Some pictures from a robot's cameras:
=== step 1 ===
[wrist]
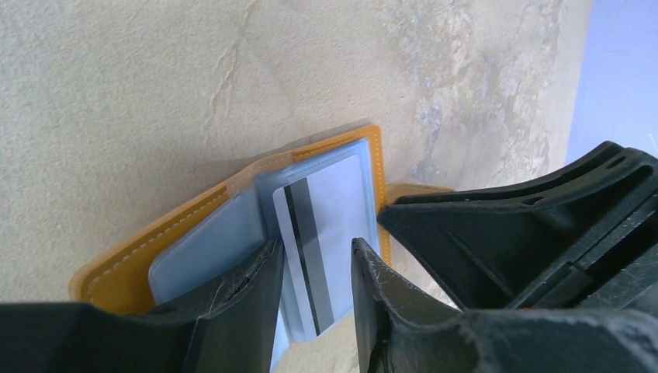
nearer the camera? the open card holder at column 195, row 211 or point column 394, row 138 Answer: Depth-wise, of the open card holder at column 195, row 211 and point column 394, row 138, the nearer is the open card holder at column 195, row 211.
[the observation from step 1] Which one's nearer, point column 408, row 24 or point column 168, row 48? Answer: Checking point column 408, row 24 against point column 168, row 48, the one with less depth is point column 168, row 48.
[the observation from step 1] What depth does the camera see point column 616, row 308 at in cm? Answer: By my estimate, point column 616, row 308 is 12.8 centimeters from the camera.
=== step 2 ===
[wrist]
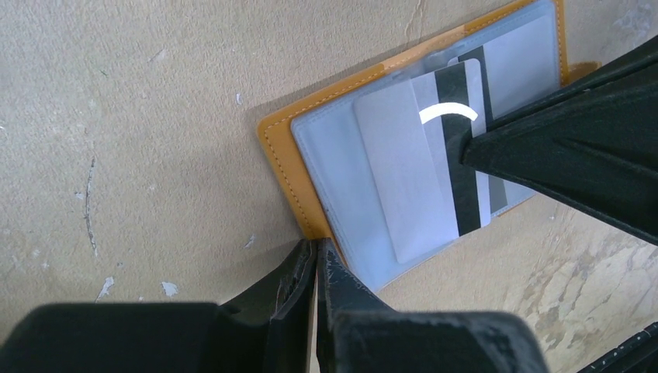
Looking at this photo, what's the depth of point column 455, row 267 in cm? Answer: Measured from the camera, point column 455, row 267 is 19.3 centimeters away.
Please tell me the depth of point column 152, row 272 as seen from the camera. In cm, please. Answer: The camera is separated from point column 152, row 272 by 13.0 centimeters.
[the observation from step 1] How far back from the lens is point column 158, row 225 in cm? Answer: Point column 158, row 225 appears at a camera distance of 12.0 centimeters.
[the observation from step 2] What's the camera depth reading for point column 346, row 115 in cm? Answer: By my estimate, point column 346, row 115 is 13.4 centimeters from the camera.
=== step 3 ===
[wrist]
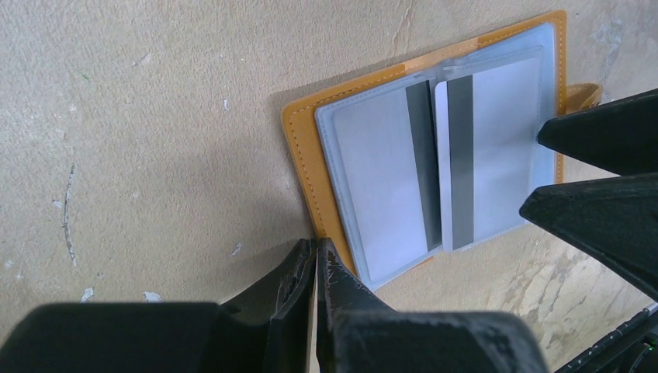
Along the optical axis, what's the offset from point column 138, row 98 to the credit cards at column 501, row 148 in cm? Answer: The distance from the camera to the credit cards at column 501, row 148 exceeds that to point column 138, row 98 by 5.9 centimeters.
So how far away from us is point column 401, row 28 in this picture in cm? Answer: From where the picture was taken, point column 401, row 28 is about 14.1 centimeters away.
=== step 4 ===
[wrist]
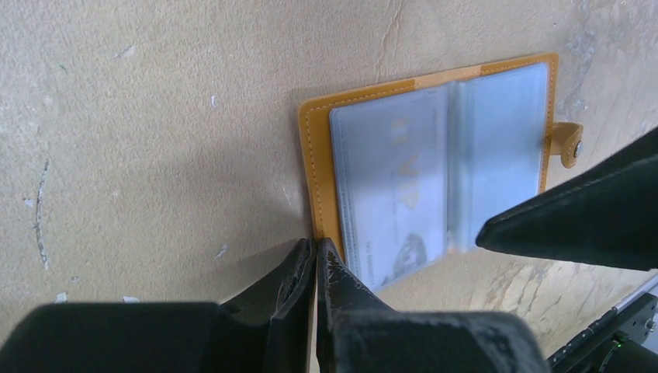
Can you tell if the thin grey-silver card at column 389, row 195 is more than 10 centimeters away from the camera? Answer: Yes.
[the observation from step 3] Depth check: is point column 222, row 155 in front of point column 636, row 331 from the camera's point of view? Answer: Yes.
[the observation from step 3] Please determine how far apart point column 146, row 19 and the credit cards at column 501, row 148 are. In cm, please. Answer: The Euclidean distance from point column 146, row 19 to the credit cards at column 501, row 148 measures 16.1 centimeters.
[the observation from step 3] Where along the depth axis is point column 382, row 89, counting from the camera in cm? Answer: The z-distance from the camera to point column 382, row 89 is 13.7 centimeters.
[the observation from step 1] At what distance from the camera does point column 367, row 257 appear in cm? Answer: The distance from the camera to point column 367, row 257 comes out to 11.4 centimeters.
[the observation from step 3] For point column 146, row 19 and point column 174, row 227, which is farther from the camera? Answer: Between point column 146, row 19 and point column 174, row 227, the greater distance from the camera belongs to point column 174, row 227.
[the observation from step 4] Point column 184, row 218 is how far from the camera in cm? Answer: Point column 184, row 218 appears at a camera distance of 12.4 centimeters.
